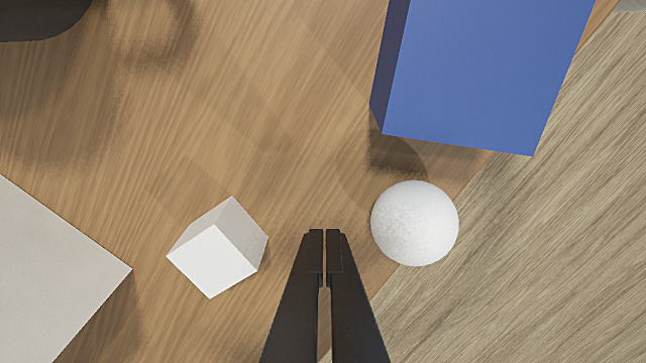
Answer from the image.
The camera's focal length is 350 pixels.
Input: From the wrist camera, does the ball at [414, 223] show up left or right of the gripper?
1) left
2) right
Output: 2) right
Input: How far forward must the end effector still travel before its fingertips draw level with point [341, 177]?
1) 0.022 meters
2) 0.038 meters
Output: 2) 0.038 meters
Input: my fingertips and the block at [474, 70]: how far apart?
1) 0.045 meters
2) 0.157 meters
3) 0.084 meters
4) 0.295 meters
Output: 3) 0.084 meters
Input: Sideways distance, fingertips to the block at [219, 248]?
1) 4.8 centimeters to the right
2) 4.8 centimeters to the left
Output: 2) 4.8 centimeters to the left
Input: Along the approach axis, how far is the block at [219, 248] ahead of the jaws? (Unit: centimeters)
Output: 0.9 centimeters
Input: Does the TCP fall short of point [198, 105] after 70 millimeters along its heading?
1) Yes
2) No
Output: 2) No
